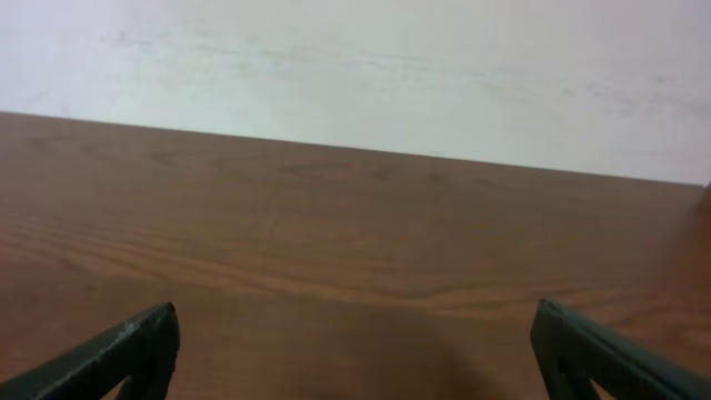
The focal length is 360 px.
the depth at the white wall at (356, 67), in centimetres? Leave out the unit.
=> 55.0
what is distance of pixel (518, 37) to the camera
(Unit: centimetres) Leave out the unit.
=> 51.2
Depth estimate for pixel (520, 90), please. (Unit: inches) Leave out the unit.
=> 21.5
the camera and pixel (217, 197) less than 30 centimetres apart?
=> no
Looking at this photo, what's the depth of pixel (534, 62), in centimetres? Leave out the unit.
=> 52.7
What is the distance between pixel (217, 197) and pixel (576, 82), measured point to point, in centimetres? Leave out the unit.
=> 53.9
